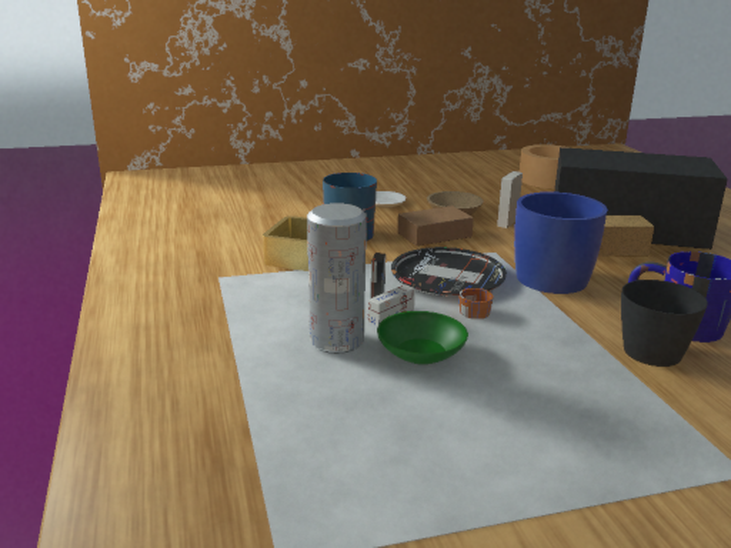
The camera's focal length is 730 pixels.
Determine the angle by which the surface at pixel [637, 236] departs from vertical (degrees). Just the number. 0
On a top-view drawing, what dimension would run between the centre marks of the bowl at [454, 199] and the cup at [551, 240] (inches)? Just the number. 9.7
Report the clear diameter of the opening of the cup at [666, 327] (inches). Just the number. 2.9
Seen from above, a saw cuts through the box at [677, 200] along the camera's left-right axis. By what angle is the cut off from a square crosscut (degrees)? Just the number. 77
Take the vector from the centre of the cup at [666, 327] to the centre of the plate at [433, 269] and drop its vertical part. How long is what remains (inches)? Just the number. 9.7
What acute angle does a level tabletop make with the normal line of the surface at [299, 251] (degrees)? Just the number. 0
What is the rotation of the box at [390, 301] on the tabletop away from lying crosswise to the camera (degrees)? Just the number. 45
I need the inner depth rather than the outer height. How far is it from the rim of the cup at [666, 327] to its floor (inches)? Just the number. 2.0
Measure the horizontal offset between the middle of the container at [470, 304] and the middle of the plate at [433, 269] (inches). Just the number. 3.6
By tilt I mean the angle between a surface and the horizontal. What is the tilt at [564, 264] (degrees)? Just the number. 84
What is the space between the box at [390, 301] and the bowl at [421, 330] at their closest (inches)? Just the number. 0.9
